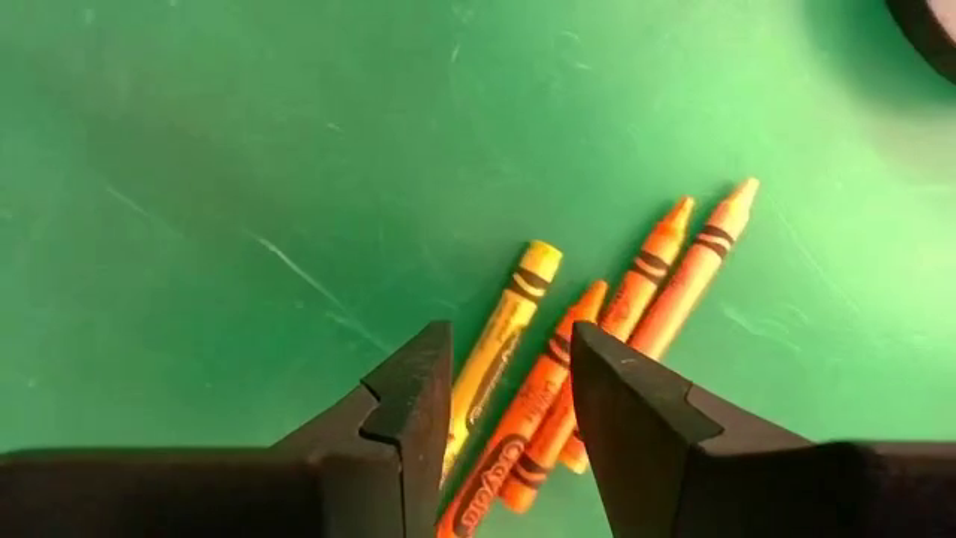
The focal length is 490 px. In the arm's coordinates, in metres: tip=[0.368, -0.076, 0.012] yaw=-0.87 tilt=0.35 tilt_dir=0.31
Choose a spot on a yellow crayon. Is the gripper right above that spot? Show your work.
Yellow crayon: pixel (498, 347)
Spot straight below the gripper: (510, 336)
Error right in the picture ≈ -0.003 m
Error up in the picture ≈ -0.002 m
Picture right, in the arm's axes = (cos(yaw), sin(yaw)) = (cos(-0.87), sin(-0.87)) = (0.645, -0.764)
Picture up, in the arm's axes = (-sin(yaw), cos(yaw)) = (0.764, 0.645)
Move = error right × picture right + error up × picture up = -0.003 × (0.645, -0.764) + (-0.002) × (0.764, 0.645) = (-0.003, 0.001) m
Goal = tip + move = (0.368, -0.076) + (-0.003, 0.001) = (0.365, -0.075) m
Distance to move = √((-0.003)² + 0.001²) = 0.003 m
Lined up (within 0.02 m)? 0.003 < 0.02, so yes
